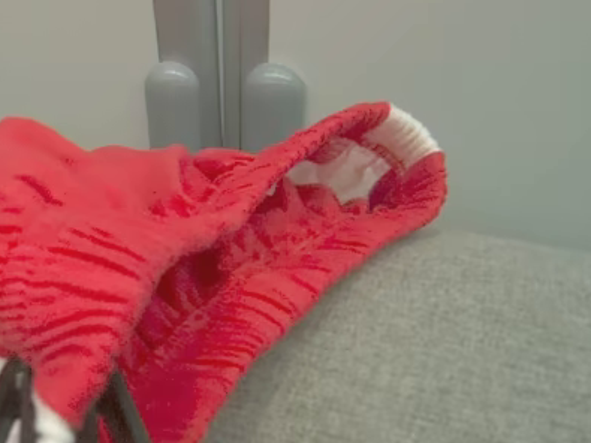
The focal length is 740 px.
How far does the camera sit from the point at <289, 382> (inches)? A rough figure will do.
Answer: 7
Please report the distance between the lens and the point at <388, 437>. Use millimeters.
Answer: 160
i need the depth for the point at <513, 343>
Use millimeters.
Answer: 188
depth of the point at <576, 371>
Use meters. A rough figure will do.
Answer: 0.18
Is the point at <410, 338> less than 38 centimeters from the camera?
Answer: Yes.
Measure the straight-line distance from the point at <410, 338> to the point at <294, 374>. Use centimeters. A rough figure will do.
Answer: 3
